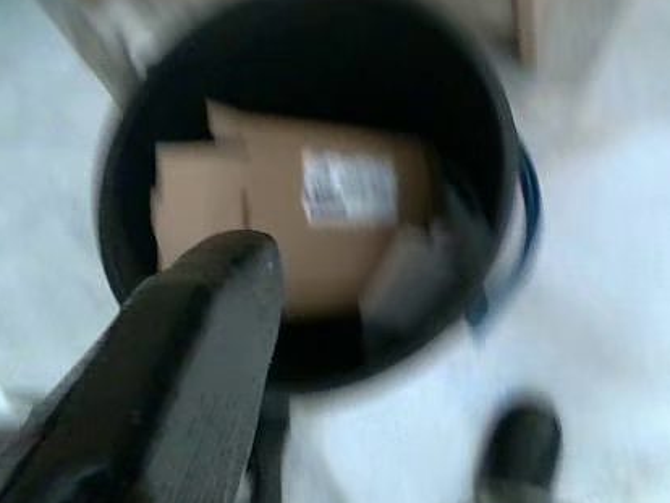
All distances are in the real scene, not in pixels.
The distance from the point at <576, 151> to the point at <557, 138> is 2 cm.
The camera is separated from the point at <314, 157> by 56 cm.
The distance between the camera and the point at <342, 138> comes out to 57 cm.
